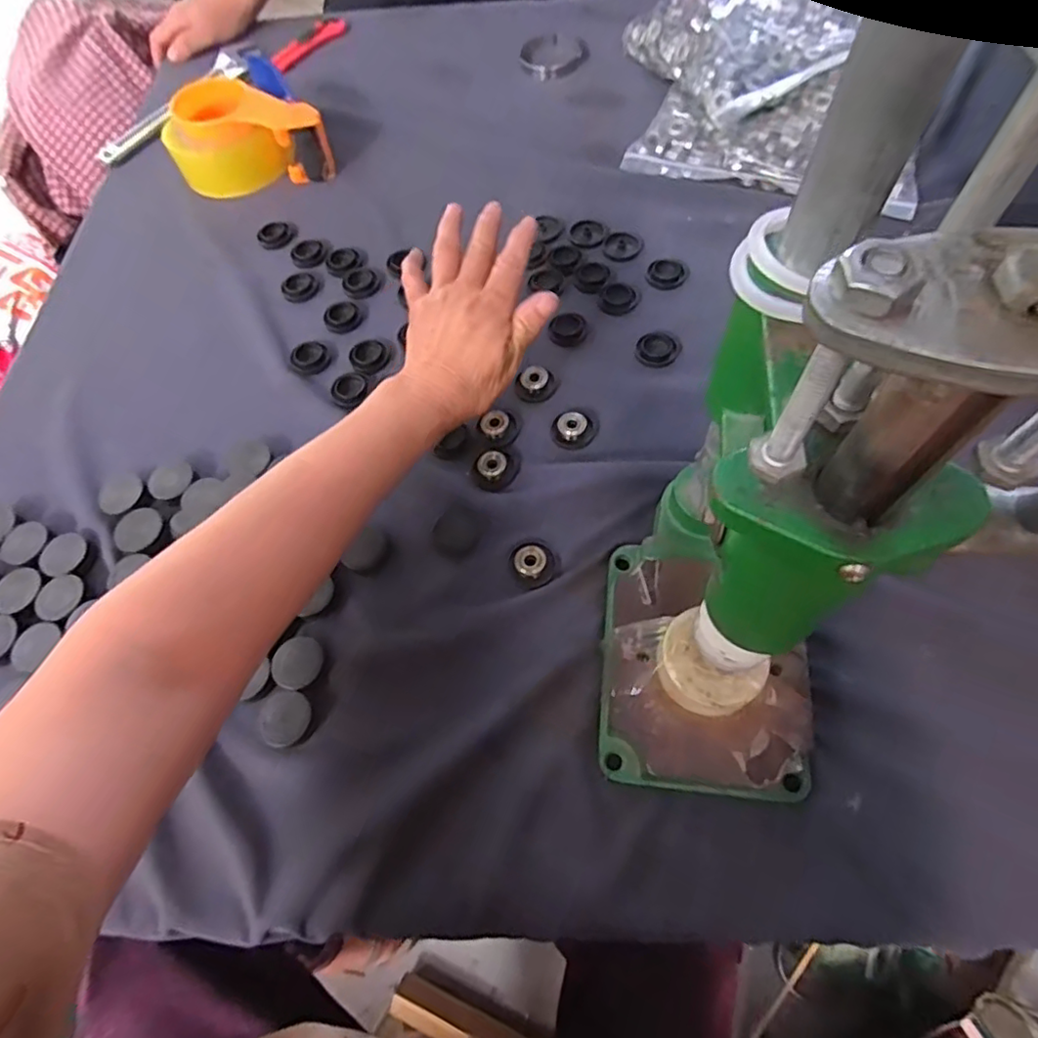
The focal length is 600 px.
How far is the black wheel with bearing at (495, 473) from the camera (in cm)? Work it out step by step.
Endpoints: (472, 468), (519, 468)
True size ≈ 3.5 cm
Apparent size = 519 - 472 = 47 px
Distance from the camera = focal length * true size / apparent size = 600 * 3.5 / 47 = 44.7 cm
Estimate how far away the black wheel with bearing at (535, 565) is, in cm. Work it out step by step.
Endpoints: (532, 542), (532, 588)
True size ≈ 3.1 cm
Apparent size = 588 - 542 = 46 px
Distance from the camera = focal length * true size / apparent size = 600 * 3.1 / 46 = 40.4 cm
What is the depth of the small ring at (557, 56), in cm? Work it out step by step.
Endpoints: (519, 64), (587, 47)
True size ≈ 8.1 cm
Apparent size = sqrt((587 - 519)^2 + (64 - 47)^2) = 70 px
Distance from the camera = focal length * true size / apparent size = 600 * 8.1 / 70 = 69.4 cm
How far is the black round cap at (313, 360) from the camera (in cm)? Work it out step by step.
Endpoints: (289, 358), (331, 358)
True size ≈ 3.6 cm
Apparent size = 331 - 289 = 42 px
Distance from the camera = focal length * true size / apparent size = 600 * 3.6 / 42 = 51.4 cm
